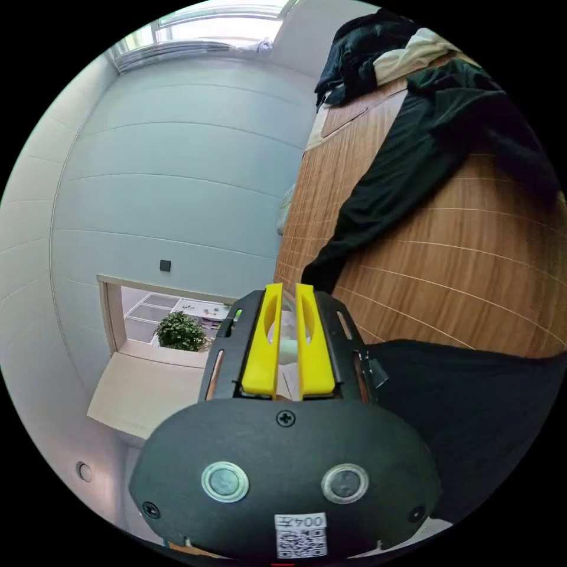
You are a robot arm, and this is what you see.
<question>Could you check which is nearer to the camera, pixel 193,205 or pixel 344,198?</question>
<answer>Pixel 344,198</answer>
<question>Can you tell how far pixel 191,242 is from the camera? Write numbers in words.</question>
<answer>Fifty-four inches</answer>
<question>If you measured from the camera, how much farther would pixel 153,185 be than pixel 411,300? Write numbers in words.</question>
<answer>Thirty-two inches</answer>
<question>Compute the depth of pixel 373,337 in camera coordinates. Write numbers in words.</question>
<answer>Fifteen inches</answer>
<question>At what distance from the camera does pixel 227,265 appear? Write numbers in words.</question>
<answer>Sixty-one inches</answer>
